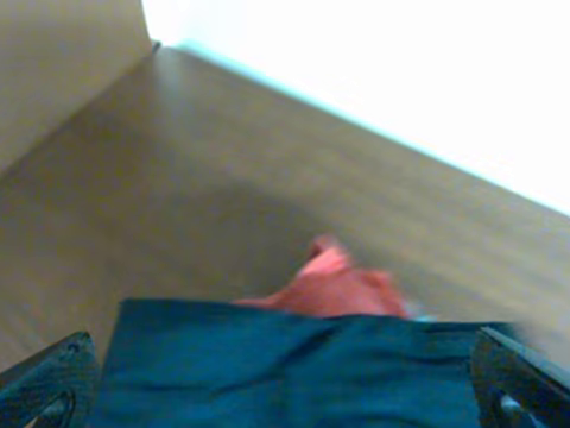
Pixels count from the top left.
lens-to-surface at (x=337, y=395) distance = 0.301 meters.
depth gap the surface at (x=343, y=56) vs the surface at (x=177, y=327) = 0.103 meters.
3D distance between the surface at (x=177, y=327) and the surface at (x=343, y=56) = 0.322 meters.
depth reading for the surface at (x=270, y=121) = 0.462 meters.
